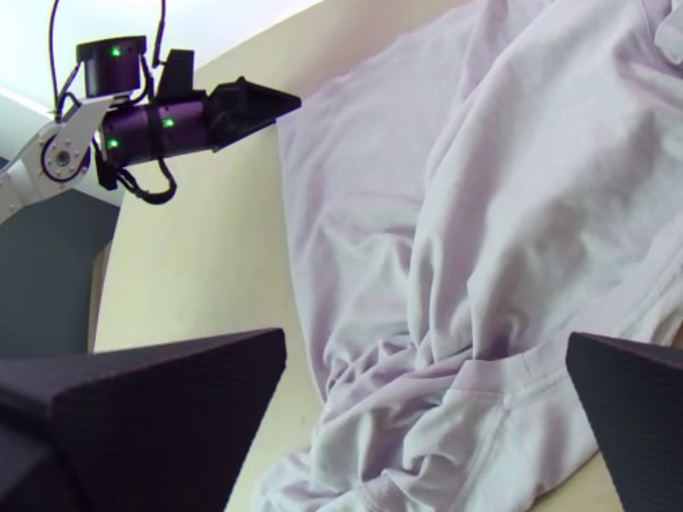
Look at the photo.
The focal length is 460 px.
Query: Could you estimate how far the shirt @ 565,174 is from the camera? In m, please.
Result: The distance between the lens and the shirt @ 565,174 is 0.275 m.
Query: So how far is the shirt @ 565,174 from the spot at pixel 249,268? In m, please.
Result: The shirt @ 565,174 and the spot at pixel 249,268 sit about 0.325 m from each other.
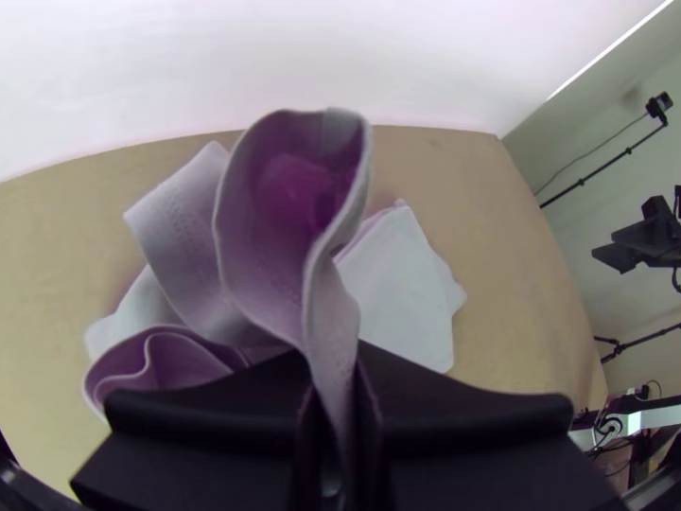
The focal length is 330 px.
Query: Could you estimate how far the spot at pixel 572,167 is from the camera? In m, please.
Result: The distance between the lens and the spot at pixel 572,167 is 1.286 m.
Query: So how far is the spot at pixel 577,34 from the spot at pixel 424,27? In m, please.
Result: The spot at pixel 577,34 and the spot at pixel 424,27 sit about 0.455 m from each other.
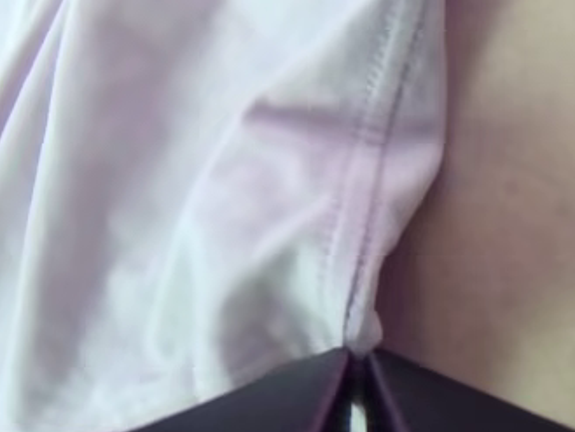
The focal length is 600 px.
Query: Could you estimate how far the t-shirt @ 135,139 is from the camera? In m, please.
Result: The distance between the lens and the t-shirt @ 135,139 is 0.161 m.
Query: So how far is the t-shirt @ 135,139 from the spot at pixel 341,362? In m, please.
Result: The t-shirt @ 135,139 and the spot at pixel 341,362 sit about 0.095 m from each other.
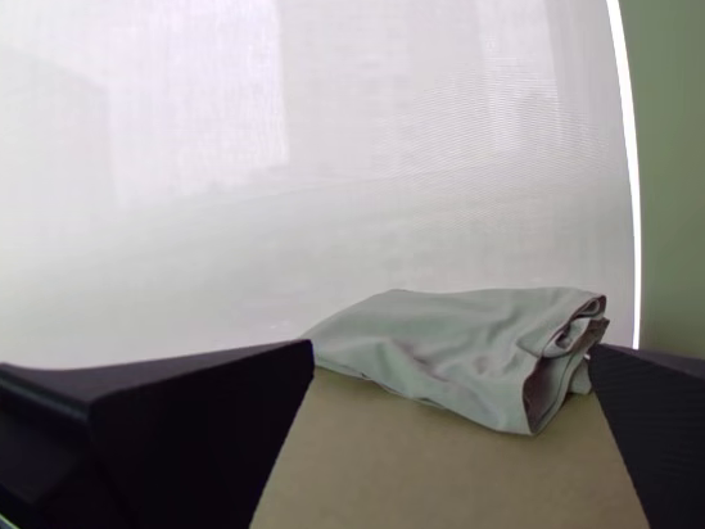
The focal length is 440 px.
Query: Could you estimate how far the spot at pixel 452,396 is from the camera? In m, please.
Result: The distance between the lens and the spot at pixel 452,396 is 0.351 m.
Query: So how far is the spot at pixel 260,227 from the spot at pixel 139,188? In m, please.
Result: The spot at pixel 260,227 and the spot at pixel 139,188 sit about 0.185 m from each other.
